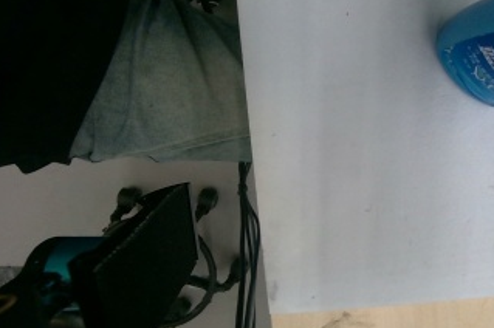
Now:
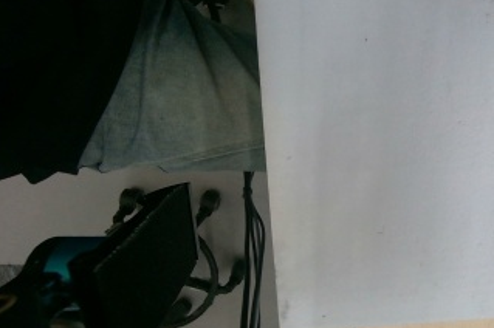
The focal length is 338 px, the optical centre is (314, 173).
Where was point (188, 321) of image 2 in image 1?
[186, 319]
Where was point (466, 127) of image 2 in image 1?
[451, 104]
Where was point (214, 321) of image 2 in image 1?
[213, 319]
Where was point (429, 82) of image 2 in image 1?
[412, 60]
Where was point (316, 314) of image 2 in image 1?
[307, 296]
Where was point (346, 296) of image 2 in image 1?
[336, 277]
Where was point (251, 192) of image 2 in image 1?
[246, 189]
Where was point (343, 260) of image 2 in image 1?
[331, 240]
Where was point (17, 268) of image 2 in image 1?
[17, 269]
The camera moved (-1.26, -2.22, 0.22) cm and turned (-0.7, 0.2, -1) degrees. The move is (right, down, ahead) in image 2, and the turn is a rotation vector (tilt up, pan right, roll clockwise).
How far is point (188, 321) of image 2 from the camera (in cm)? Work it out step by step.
In image 1: (186, 319)
Lens distortion: small
With the camera's turn undone = (186, 319) rotated by (0.7, -0.2, 1) degrees = (183, 312)
Parallax in y = 312 − 321 = -9 px, too small to triangulate
Estimated depth ≈ 84.2 cm
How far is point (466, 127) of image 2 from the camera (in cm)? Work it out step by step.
In image 1: (451, 104)
Lens distortion: small
With the camera's turn undone = (451, 104) rotated by (0.7, -0.2, 1) degrees = (451, 102)
Parallax in y = 102 − 127 = -25 px
Pixels from centre = 102 − 173 = -71 px
Depth = (focal length × move down − pixels from centre × move ahead) ÷ parallax = (338 × (-2.22) − (-71) × 0.22) ÷ (-25) = (-750.36 − (-15.62)) ÷ (-25) = -734.74 ÷ (-25) = 29.4 cm
